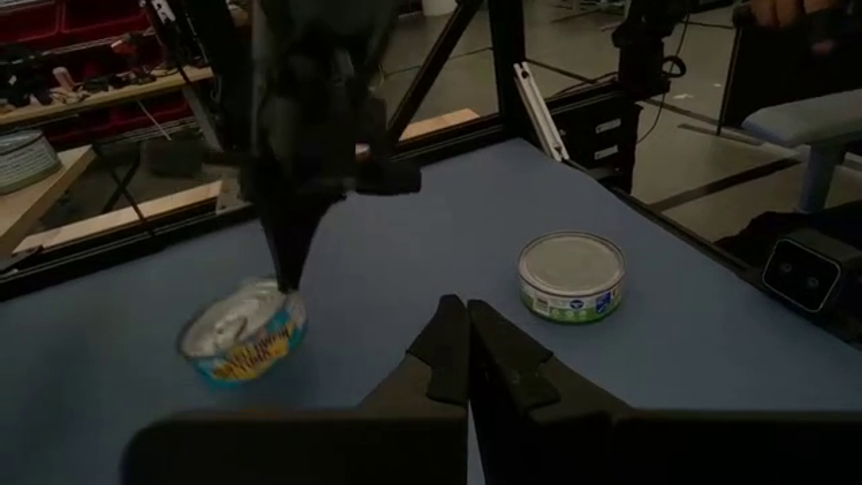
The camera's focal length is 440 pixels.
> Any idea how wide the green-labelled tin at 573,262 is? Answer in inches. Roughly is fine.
~3 inches
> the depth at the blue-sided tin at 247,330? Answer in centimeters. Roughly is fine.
~29 centimeters
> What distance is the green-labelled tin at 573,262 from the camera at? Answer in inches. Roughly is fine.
~14 inches
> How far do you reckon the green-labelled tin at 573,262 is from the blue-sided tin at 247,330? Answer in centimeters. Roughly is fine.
~25 centimeters
